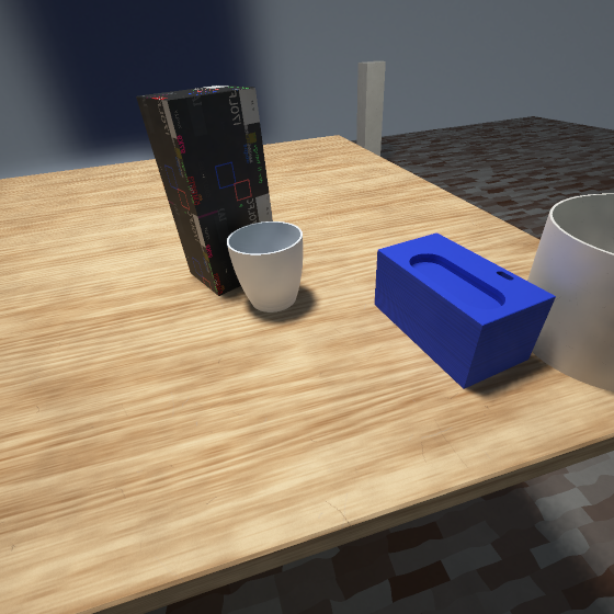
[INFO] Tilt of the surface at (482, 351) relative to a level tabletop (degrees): 90 degrees
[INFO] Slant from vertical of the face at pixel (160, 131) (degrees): 0 degrees
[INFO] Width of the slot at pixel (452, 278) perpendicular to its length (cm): 3.8 centimeters
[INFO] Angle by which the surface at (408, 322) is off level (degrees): 90 degrees
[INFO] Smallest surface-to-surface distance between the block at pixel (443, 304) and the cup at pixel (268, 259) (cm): 8.2 centimeters
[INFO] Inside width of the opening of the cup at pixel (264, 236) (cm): 8.0 centimeters
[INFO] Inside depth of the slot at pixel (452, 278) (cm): 1.0 centimeters
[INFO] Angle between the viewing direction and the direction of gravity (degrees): 54 degrees
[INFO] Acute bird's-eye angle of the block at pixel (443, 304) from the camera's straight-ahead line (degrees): 21 degrees
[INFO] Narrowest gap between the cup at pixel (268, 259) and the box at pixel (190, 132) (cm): 1.4 centimeters
